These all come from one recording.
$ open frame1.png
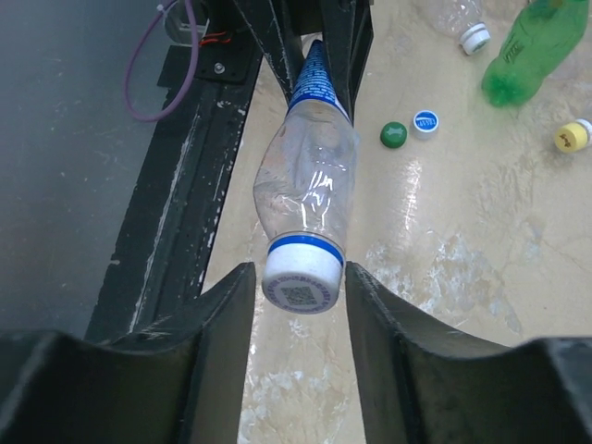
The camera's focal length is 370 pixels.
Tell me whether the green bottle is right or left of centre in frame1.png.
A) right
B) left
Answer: A) right
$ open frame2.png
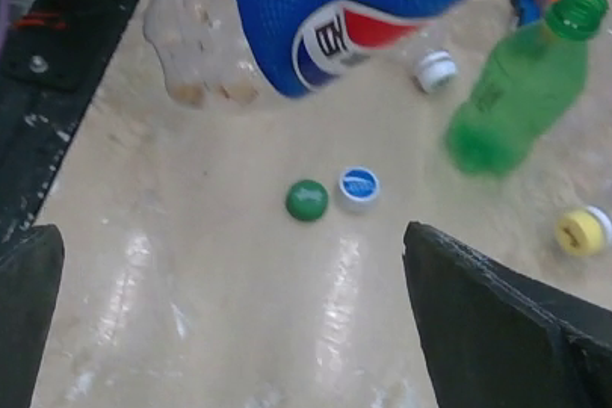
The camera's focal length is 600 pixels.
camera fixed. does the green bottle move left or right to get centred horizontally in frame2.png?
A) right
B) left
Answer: B) left
